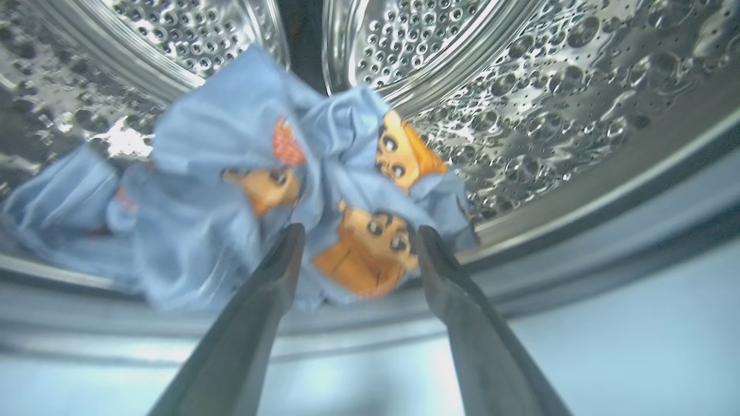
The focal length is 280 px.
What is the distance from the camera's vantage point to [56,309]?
0.434 ft
